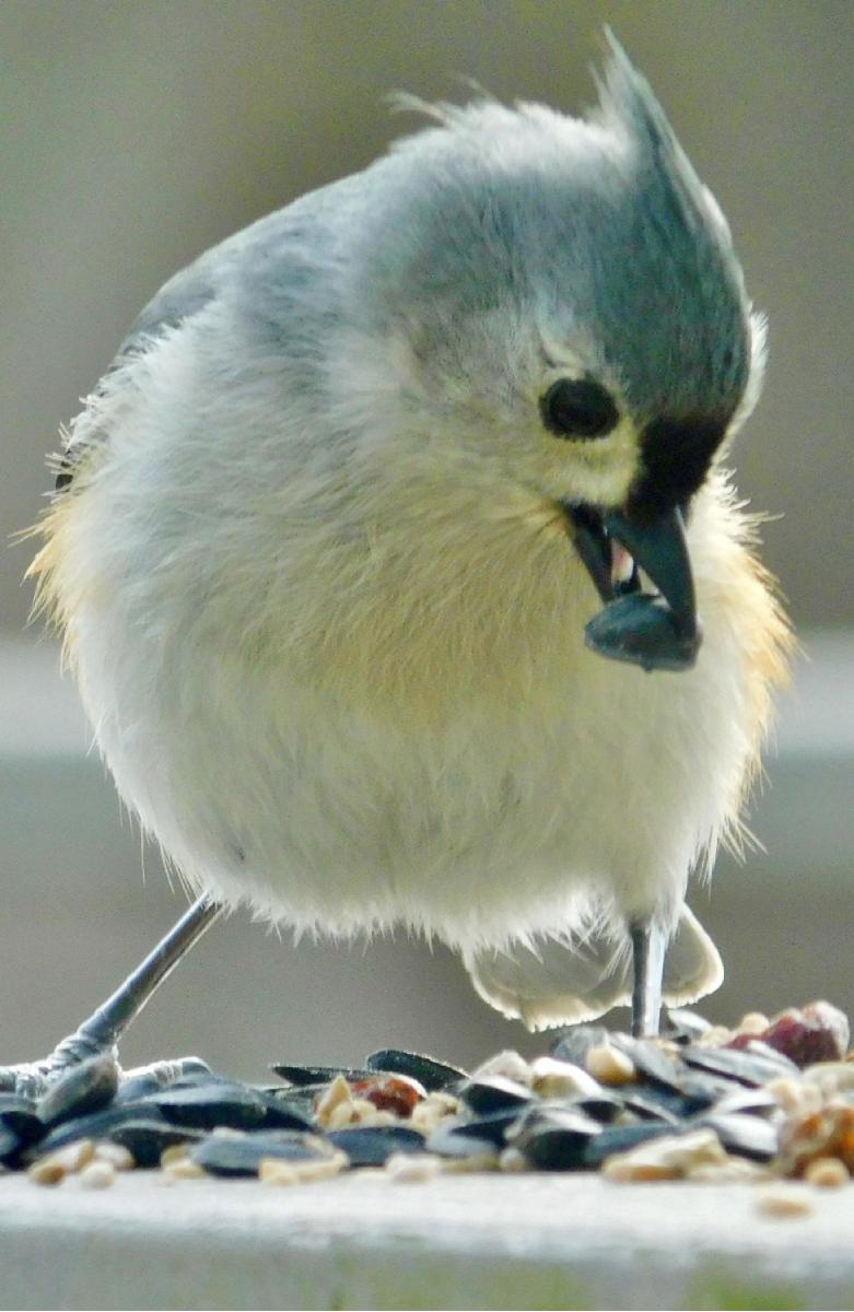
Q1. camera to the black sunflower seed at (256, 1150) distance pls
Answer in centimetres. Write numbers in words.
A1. Twenty-four centimetres.

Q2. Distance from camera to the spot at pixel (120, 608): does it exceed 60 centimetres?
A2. Nope.

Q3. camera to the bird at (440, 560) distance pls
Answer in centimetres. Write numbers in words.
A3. Twenty-nine centimetres.

